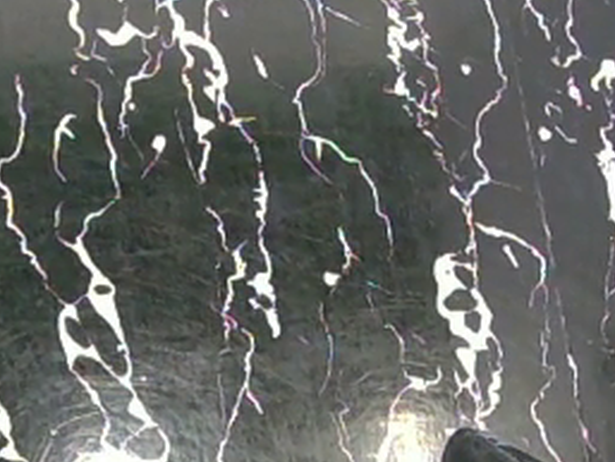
Q: If I drew a straight line from the surface at (34, 27) to the surface at (563, 92), how long would it be (meters)? Round it. Number only.
A: 0.25
Q: please estimate depth for the surface at (431, 161)
In meters, please. Round it. Number only.
A: 0.43
Q: Tell me how far into the scene the surface at (34, 27) sits, measured from the camera. In meters, please. Round it. Number only.
A: 0.37
